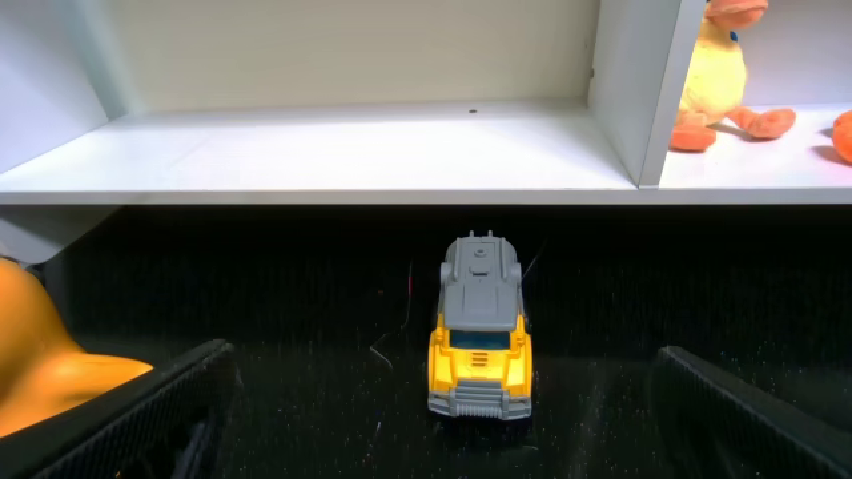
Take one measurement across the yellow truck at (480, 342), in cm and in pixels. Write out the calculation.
Real size ≈ 10.9 cm
Edge pixels: (480, 237), (480, 417)
Size in pixels = 417 - 237 = 180 px
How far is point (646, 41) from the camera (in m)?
0.269
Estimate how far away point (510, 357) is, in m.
0.230
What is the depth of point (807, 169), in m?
0.276
